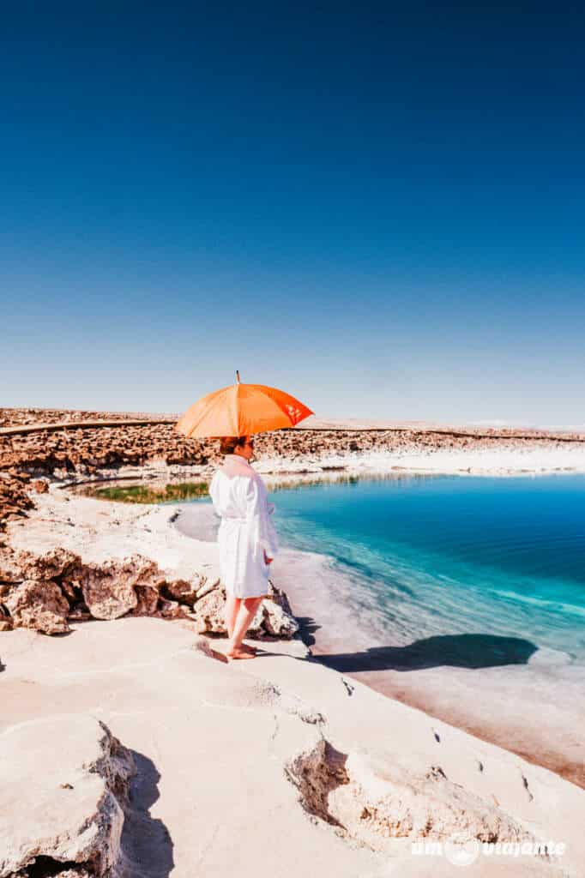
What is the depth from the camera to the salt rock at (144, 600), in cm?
568.8
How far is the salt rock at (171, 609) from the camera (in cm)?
573.8
